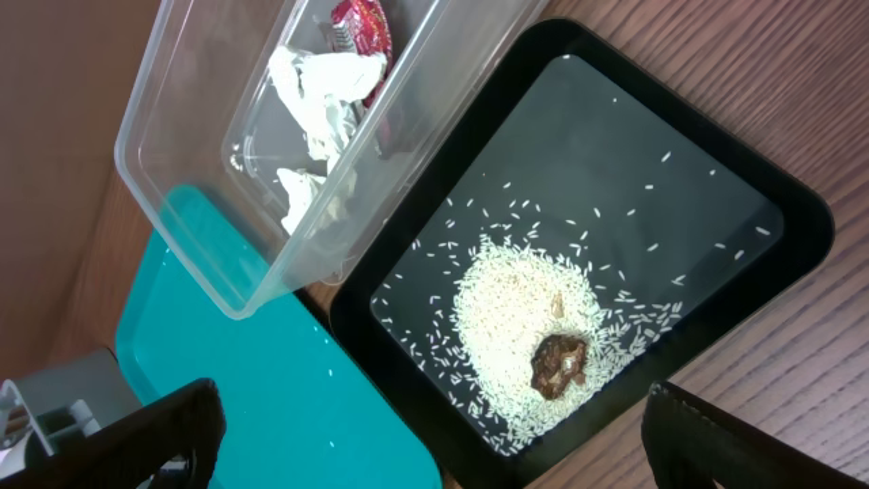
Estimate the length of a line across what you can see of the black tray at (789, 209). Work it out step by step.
True size ≈ 29.2 cm
Edges: (443, 464), (696, 111)
Size in pixels = sqrt((696 - 443)^2 + (464 - 111)^2) = 434 px
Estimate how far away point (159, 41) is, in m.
0.31
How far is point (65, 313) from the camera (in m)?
0.66
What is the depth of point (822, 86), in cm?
21.8
